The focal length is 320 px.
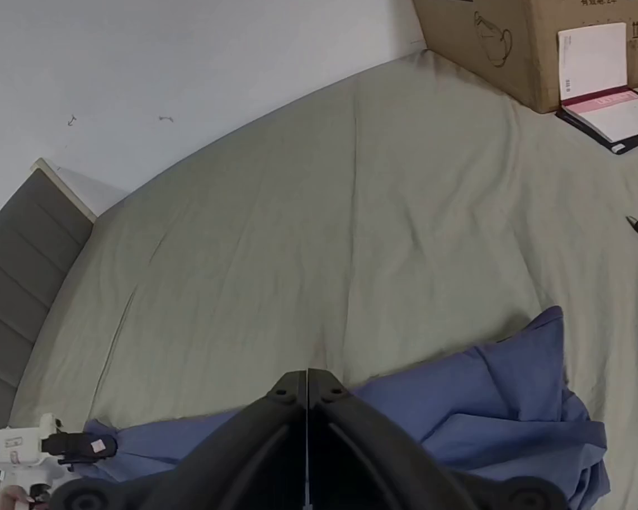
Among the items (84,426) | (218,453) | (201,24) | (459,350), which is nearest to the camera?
(218,453)

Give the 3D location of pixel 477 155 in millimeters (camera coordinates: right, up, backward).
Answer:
(261, 161, -465)

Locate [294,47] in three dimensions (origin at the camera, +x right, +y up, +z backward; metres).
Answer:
(-0.070, 0.660, -0.872)

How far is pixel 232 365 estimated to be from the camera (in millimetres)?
396

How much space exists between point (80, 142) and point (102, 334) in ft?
2.82

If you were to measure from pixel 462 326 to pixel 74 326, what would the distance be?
0.86 m

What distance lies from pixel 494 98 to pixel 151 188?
1092 mm

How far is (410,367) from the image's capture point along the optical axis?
0.31 metres

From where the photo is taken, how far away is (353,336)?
0.36 metres

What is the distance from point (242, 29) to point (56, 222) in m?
1.00

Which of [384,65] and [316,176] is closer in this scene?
[316,176]

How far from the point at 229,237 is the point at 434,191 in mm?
378

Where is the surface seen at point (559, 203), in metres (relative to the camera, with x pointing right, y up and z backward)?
(0.325, 0.066, -0.346)

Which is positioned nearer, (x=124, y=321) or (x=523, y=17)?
(x=523, y=17)

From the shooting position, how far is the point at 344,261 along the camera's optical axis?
1.426 ft

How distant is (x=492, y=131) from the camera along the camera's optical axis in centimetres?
48.6

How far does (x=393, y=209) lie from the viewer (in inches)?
18.24

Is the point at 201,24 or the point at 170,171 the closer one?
the point at 201,24

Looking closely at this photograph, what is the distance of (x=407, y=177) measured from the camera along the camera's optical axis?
0.50m

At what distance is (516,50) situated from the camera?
1.460 feet

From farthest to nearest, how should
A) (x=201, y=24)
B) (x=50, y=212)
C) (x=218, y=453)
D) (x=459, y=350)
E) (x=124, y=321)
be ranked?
(x=50, y=212), (x=201, y=24), (x=124, y=321), (x=459, y=350), (x=218, y=453)

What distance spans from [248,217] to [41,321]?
870mm

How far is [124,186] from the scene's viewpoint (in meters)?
1.14
